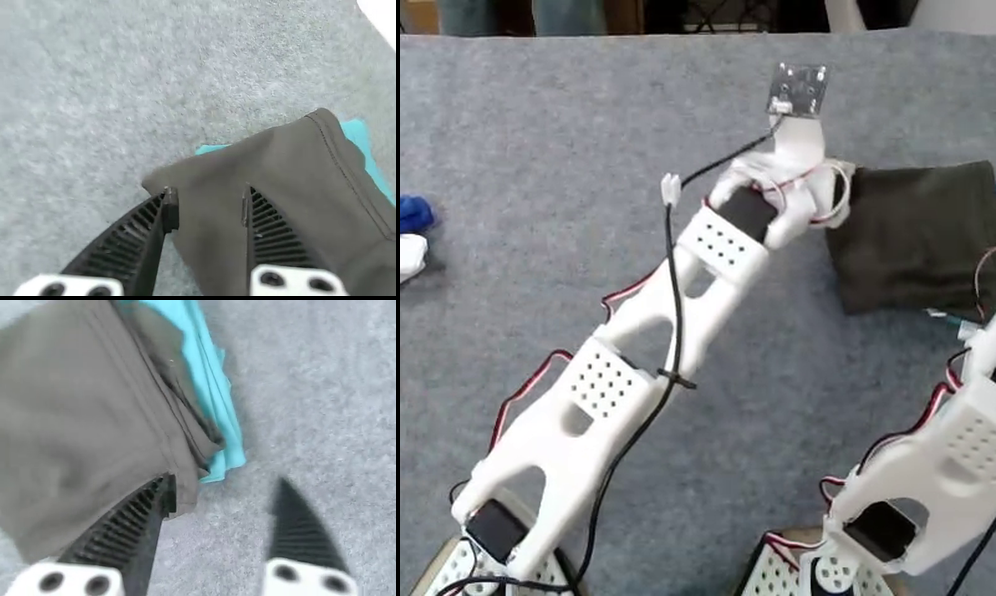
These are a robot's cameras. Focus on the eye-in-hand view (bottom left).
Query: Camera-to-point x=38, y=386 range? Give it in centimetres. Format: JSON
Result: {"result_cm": 17.8}
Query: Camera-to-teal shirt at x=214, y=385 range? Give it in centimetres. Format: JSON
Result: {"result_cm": 18.7}
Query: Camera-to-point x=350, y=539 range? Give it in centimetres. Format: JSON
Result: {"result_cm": 23.7}
